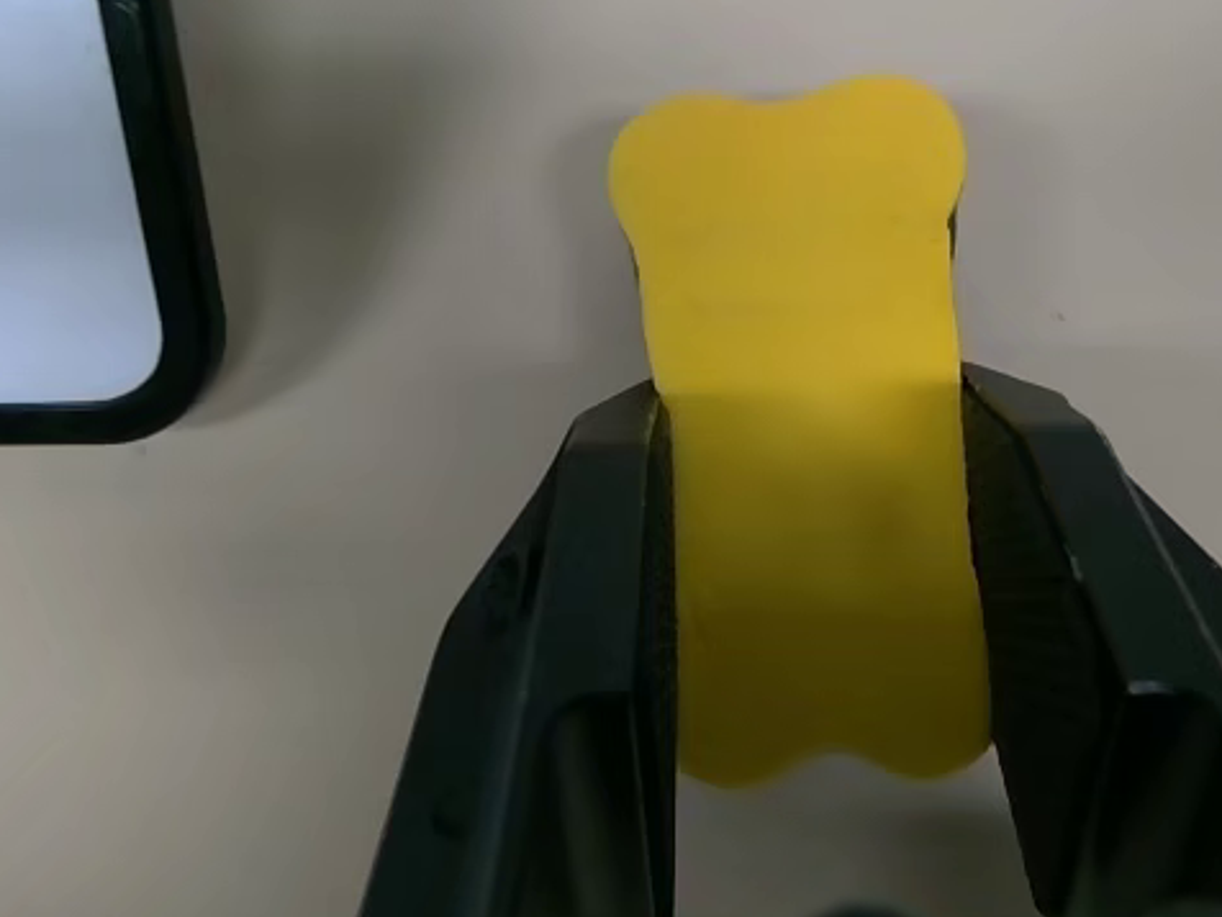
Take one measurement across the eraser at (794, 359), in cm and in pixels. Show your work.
Physical span ~ 5.7 cm
Opposite edges: (783, 102), (813, 756)
Span in pixels = sqrt((813 - 783)**2 + (756 - 102)**2) = 655 px
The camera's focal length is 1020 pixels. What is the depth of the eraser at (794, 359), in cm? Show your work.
Depth = focal length * physical span / span in pixels = 1020 * 5.7 / 655 = 8.9 cm
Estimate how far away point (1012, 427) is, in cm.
7.7
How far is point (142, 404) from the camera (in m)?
0.092
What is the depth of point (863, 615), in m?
0.086
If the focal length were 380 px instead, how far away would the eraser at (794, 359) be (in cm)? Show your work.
Depth = focal length * physical span / span in pixels = 380 * 5.7 / 655 = 3.3 cm
